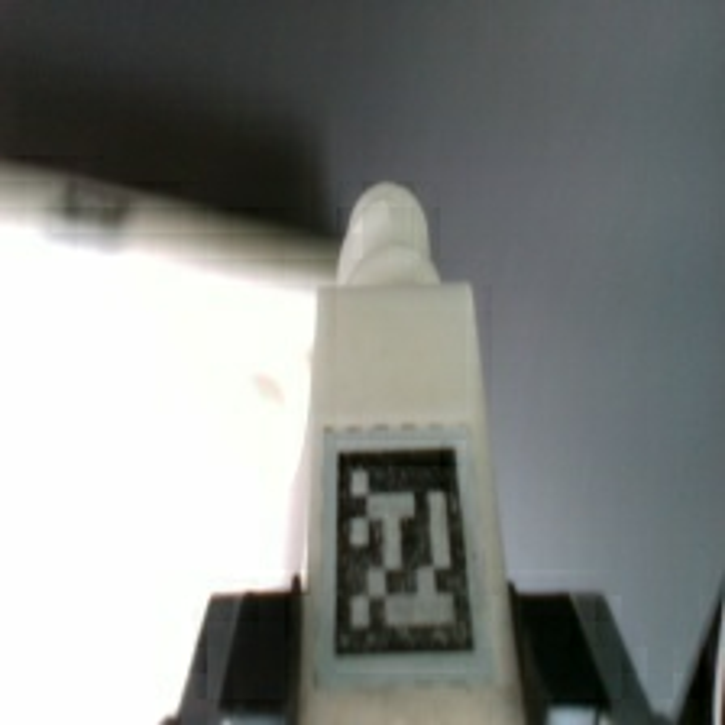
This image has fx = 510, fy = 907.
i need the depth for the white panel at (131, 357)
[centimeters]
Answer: 19.3 cm
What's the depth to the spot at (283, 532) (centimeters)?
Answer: 21.7 cm
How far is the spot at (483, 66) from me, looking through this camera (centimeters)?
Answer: 17.6 cm
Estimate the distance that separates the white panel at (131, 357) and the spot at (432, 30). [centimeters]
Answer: 12.9 cm
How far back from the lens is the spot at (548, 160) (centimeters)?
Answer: 18.6 cm
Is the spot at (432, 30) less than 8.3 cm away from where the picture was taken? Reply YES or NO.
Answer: NO
